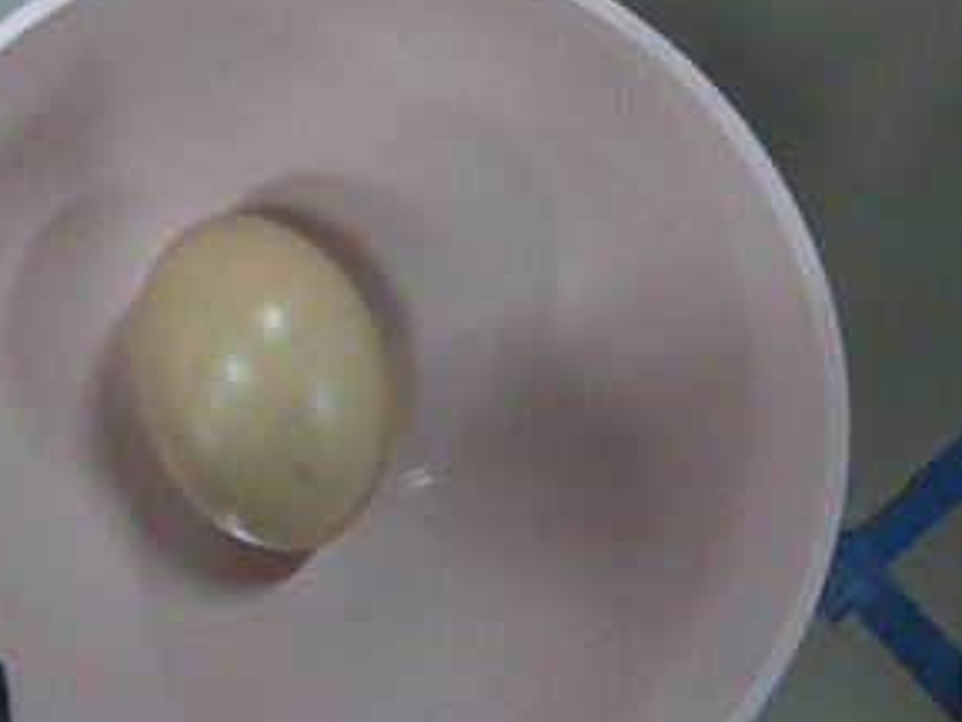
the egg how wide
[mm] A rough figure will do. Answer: The egg: about 42 millimeters.
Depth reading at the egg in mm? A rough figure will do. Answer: Depth: 253 millimeters.
